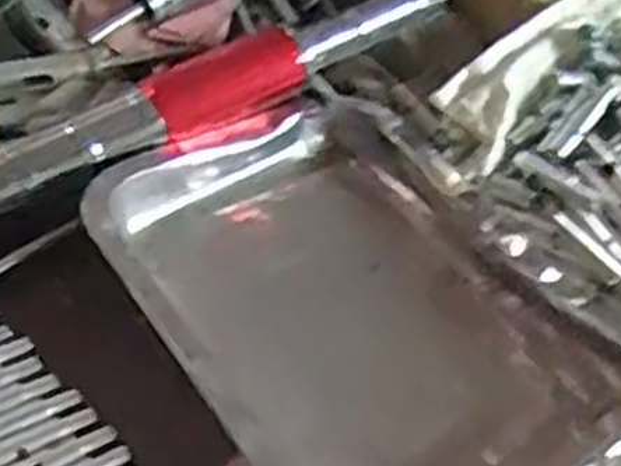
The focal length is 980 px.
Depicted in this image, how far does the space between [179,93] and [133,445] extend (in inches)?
7.35

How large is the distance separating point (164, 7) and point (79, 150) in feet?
0.381

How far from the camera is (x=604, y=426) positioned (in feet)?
1.417

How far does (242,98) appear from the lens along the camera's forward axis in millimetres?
514

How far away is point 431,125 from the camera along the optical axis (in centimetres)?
55.1

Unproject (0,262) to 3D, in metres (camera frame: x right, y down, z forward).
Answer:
(-0.148, 0.014, 0.457)

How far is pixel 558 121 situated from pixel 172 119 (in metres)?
0.208

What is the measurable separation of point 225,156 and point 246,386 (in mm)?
135

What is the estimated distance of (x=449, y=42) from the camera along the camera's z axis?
568 millimetres

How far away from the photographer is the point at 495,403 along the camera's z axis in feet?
1.437

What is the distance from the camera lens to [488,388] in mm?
445

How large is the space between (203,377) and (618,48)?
30.7 centimetres

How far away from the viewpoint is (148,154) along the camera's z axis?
1.595ft

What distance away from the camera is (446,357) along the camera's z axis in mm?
457

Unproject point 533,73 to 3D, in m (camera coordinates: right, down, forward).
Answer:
(0.121, -0.087, 0.541)

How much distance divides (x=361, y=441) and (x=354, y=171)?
16.4 centimetres

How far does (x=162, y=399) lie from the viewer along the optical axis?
42.0 cm

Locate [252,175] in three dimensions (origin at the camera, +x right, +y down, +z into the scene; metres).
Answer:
(-0.031, -0.030, 0.515)
